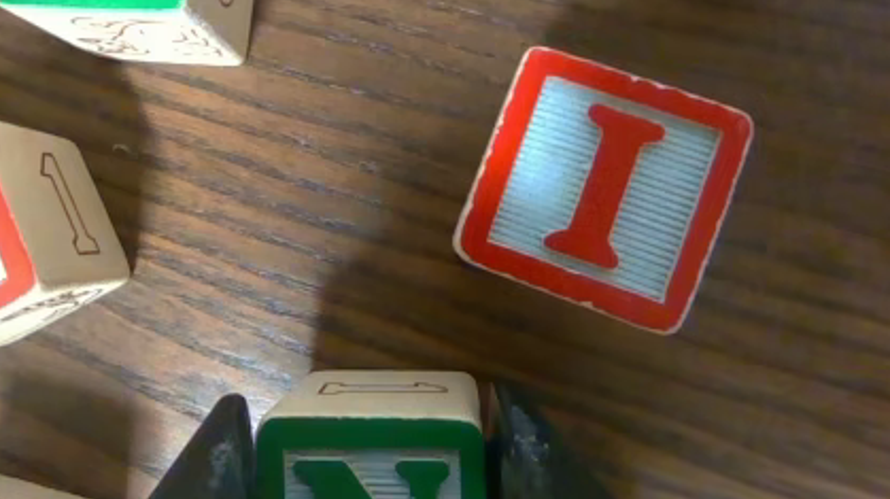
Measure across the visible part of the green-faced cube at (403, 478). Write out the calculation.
Real size ≈ 2.6 cm
Edges: (258, 478), (485, 478)
Size in the image = 485 - 258 = 227 px
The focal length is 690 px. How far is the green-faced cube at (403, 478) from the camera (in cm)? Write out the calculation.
Depth = focal length * real size / size in the image = 690 * 2.6 / 227 = 7.9 cm
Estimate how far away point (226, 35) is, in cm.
11.3
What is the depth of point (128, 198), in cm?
12.7
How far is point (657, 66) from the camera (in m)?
0.115
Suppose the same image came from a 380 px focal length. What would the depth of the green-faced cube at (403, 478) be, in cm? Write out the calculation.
Depth = focal length * real size / size in the image = 380 * 2.6 / 227 = 4.4 cm
